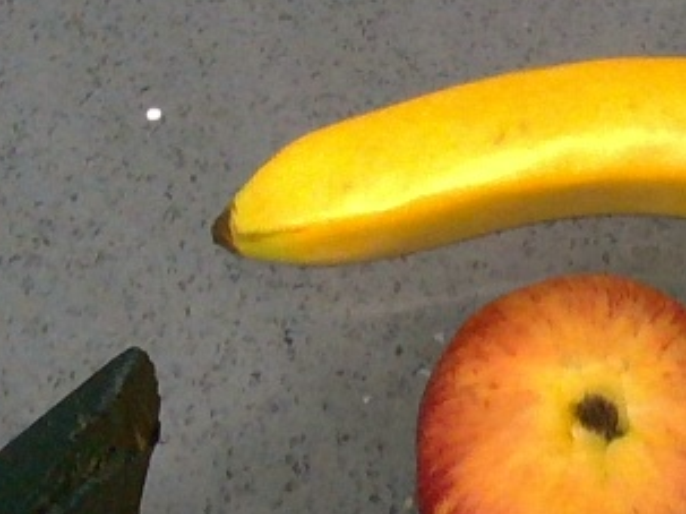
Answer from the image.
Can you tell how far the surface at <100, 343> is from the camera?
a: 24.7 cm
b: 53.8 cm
a
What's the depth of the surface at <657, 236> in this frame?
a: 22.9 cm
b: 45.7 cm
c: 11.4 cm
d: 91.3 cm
a
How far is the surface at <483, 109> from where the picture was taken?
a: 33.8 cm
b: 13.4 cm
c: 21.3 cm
c
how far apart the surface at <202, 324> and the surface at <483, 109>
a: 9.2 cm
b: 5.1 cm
a
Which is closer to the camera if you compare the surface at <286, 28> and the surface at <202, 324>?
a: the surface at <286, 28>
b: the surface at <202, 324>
b
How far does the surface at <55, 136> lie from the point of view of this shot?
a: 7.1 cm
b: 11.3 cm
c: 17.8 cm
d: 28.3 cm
d
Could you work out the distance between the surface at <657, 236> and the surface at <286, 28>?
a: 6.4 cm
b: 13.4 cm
b
